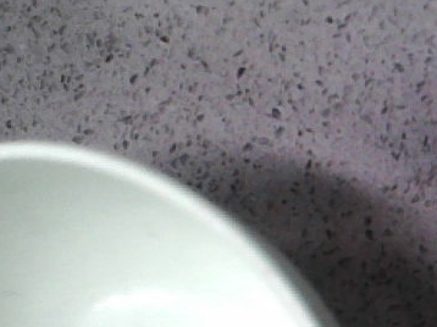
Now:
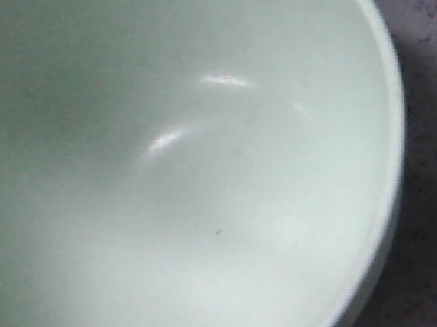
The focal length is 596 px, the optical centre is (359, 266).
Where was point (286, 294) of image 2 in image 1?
out of view
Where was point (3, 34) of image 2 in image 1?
out of view
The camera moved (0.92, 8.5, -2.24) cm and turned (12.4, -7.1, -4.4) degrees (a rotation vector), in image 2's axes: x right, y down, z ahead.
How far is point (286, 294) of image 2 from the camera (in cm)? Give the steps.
Match in image 1: out of view, so can't triangulate
Depth ≈ 16.3 cm
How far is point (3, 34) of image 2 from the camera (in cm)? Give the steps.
Match in image 1: out of view, so can't triangulate
Depth ≈ 16.1 cm
